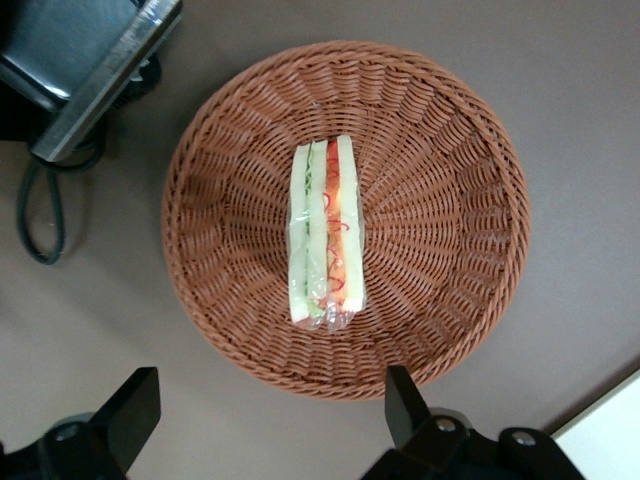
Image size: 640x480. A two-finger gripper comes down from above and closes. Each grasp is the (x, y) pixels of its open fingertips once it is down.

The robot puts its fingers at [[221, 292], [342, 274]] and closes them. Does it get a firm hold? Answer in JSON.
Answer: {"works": false, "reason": "finger_hits_object"}

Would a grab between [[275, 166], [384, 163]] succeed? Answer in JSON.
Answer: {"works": false, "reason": "slips"}

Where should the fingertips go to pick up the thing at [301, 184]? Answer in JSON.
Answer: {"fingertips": [[278, 273], [375, 259]]}

